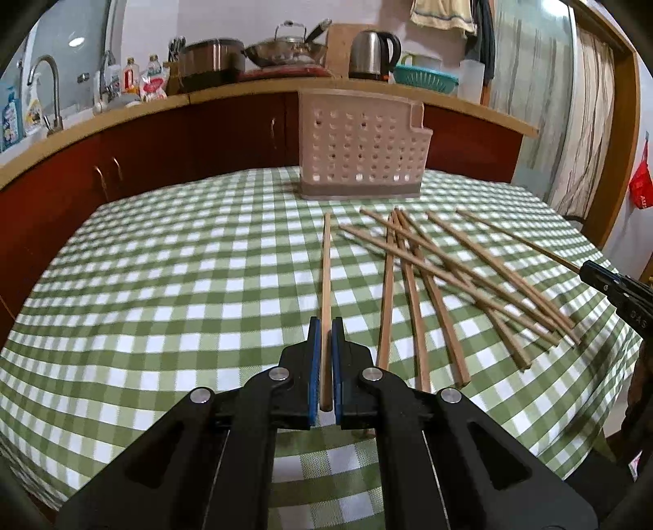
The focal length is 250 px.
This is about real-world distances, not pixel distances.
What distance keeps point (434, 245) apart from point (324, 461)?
23.0 cm

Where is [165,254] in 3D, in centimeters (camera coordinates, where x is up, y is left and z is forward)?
(1.0, 16.9, 22.6)

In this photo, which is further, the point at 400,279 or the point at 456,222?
the point at 456,222

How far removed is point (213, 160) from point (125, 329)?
0.781 meters

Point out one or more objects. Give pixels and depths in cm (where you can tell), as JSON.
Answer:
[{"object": "green checked tablecloth", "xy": [184, 265], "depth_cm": 21.2}, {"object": "beige perforated utensil holder", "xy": [361, 149], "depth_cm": 29.3}, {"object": "wooden chopstick", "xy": [327, 261]}]

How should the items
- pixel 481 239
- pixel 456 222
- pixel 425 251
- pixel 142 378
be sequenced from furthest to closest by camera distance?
pixel 456 222 > pixel 481 239 > pixel 425 251 > pixel 142 378

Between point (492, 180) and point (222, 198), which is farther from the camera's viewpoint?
point (492, 180)

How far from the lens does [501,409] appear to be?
0.370 feet

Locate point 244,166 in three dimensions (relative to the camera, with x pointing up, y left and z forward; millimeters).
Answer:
(326, 275, 766)

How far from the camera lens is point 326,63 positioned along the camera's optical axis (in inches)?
35.08

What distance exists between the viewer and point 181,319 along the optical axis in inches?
6.38

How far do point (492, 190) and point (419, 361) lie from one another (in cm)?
47.9

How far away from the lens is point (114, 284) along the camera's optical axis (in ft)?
0.602

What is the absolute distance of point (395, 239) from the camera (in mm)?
260

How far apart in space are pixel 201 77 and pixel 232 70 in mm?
130

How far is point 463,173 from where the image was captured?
0.652m

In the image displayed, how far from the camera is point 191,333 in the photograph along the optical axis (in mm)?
154

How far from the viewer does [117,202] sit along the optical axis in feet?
1.128
